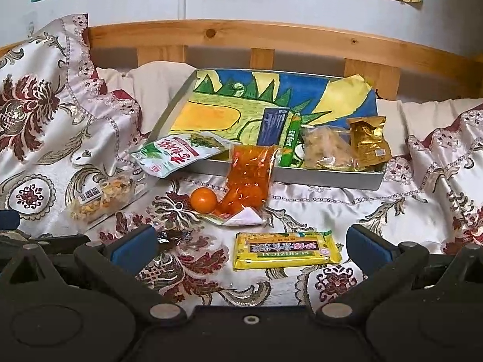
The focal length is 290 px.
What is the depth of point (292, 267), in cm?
27.7
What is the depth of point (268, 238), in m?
0.30
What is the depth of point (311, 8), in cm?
55.3
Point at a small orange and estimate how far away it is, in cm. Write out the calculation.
Location: (203, 200)
Opposite edges: (189, 200), (217, 200)
Apparent span = 217 - 189 = 28 px
Physical span: about 3.4 cm
Distance = focal length * physical span / apparent span = 290 * 3.4 / 28 = 35.2 cm
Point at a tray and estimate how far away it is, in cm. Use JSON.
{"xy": [362, 180], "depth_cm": 36.7}
